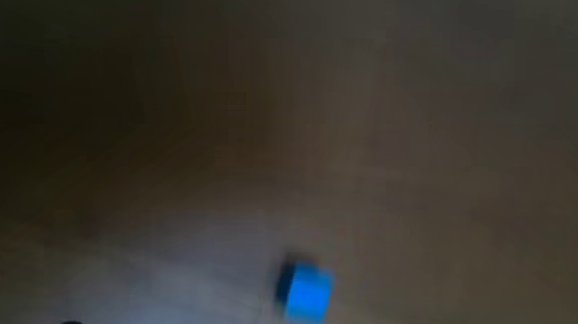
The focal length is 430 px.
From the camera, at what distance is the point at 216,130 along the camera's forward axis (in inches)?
12.02

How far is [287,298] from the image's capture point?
27.5 cm

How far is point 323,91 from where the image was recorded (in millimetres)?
338

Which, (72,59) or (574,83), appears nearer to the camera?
(72,59)

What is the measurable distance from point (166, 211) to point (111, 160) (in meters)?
0.047

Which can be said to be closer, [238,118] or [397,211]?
[238,118]

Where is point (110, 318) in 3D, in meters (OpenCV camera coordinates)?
(-0.109, 0.096, 0.258)

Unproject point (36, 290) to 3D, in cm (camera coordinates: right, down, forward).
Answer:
(-15.0, 7.6, 25.2)

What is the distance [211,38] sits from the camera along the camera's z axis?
1.038 ft

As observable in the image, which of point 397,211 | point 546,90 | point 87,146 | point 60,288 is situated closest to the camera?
point 60,288

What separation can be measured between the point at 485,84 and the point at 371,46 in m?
0.116

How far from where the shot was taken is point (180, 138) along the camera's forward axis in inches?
11.66

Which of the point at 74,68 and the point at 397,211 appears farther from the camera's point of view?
the point at 397,211

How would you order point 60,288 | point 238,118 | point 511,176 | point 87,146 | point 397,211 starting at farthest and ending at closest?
1. point 511,176
2. point 397,211
3. point 238,118
4. point 87,146
5. point 60,288

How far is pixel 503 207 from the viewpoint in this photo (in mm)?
374

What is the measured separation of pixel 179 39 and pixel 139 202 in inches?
4.60

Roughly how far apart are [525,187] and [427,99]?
0.123 meters

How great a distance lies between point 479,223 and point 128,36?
1.015 ft

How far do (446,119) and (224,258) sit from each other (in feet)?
0.722

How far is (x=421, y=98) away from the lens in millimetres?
366

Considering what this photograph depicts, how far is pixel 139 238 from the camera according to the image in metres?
0.275

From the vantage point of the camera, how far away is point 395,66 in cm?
36.4

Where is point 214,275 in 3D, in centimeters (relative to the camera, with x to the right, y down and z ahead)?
(-5.0, 7.6, 28.4)
